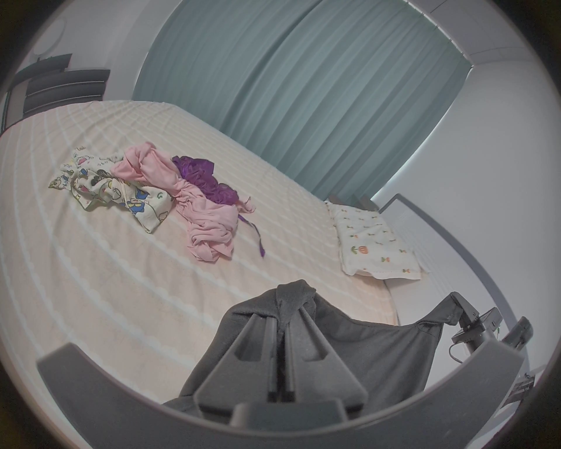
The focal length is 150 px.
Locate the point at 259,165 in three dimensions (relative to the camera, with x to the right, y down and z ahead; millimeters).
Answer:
(-130, -370, 917)

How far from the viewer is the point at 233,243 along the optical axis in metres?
0.373

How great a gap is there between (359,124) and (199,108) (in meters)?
1.553

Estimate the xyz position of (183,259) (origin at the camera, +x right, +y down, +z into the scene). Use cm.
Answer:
(-19.2, 6.9, 26.8)

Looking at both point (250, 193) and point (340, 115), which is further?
point (340, 115)

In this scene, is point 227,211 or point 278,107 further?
point 278,107

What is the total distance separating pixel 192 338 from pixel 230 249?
0.193 metres

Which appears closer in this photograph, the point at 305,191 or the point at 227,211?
the point at 227,211

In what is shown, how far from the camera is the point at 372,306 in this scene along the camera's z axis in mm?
519

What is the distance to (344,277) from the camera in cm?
55.0

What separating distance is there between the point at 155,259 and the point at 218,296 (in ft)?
0.462

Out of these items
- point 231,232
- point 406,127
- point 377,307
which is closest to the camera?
point 231,232

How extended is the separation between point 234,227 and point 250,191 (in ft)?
0.957

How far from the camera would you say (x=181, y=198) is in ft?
1.061

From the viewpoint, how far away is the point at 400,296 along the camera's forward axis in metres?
0.566

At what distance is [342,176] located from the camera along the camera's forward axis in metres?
1.366

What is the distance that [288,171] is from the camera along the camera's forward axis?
4.689 feet

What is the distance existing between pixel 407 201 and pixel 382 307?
76.3cm

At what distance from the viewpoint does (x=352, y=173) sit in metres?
1.327

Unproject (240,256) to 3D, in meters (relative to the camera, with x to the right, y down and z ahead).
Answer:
(-0.095, 0.078, 0.358)

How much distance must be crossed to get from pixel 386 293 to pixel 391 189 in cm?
94.9

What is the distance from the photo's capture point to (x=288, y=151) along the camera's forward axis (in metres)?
1.330

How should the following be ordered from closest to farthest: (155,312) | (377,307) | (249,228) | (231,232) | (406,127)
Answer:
(155,312) → (231,232) → (249,228) → (377,307) → (406,127)
